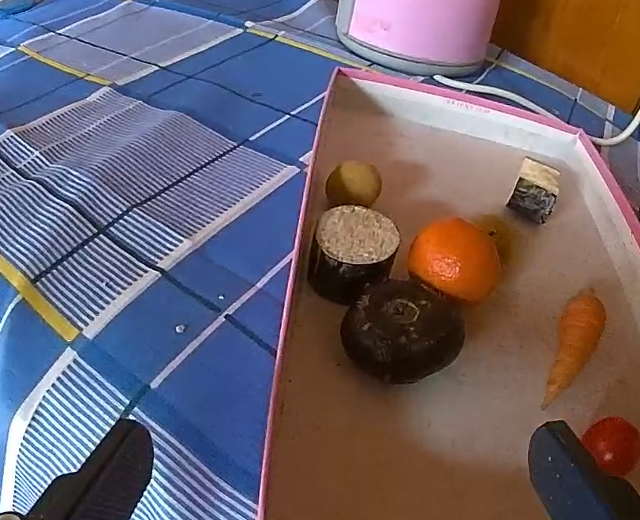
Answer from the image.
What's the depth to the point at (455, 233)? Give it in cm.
I'd say 18.8 cm.
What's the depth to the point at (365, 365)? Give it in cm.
I'd say 16.6 cm.
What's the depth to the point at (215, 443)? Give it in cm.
I'd say 15.3 cm.
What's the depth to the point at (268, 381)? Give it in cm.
I'd say 17.1 cm.
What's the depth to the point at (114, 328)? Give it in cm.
I'd say 17.6 cm.
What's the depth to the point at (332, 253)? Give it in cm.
I'd say 18.5 cm.
